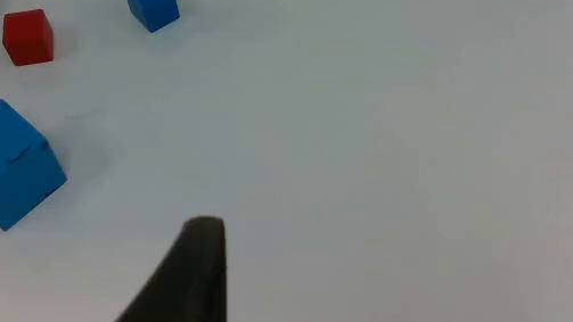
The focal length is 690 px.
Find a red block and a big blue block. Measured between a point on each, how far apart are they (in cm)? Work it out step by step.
Red block: at (25, 29), depth ≈ 51.3 cm
Big blue block: at (2, 162), depth ≈ 41.0 cm
Gap in the image plane ≈ 8.8 cm
Depth gap = 51.3 − 41.0 = 10.3 cm
Total distance = √(gap in the image plane² + depth gap²) = √(8.8² + 10.3²) = 13.5 cm
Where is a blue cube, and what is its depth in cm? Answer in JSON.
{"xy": [153, 0], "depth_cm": 52.7}
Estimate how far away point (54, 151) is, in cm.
47.2
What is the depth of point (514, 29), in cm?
52.2
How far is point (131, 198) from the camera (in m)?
0.446
